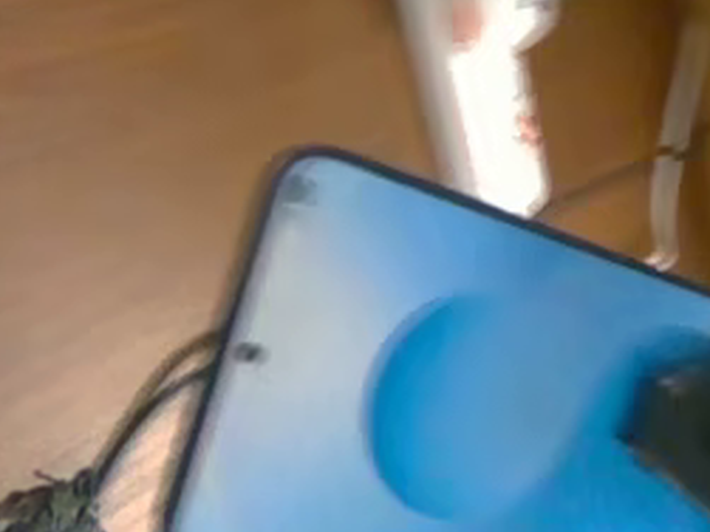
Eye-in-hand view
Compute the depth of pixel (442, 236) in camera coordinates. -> roughly 17.2 cm
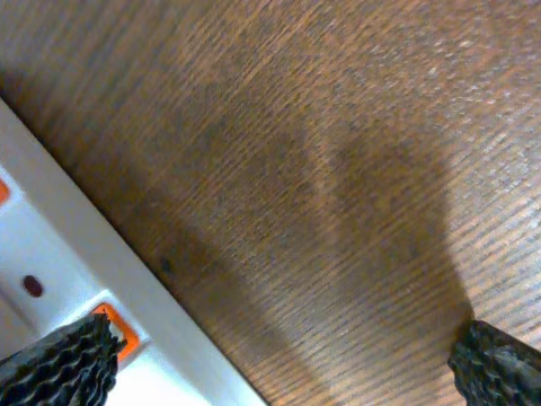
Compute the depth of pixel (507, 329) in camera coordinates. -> roughly 9.0 cm
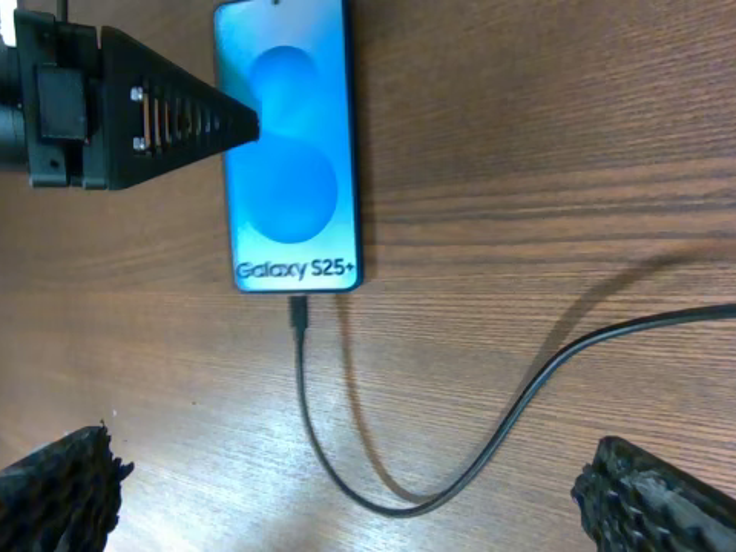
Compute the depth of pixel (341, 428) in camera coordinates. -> roughly 29.6 cm
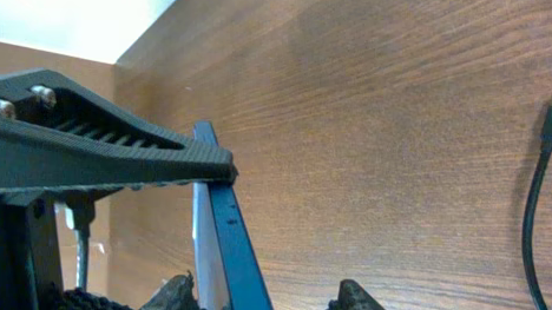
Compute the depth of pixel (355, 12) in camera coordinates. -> roughly 32.2 cm
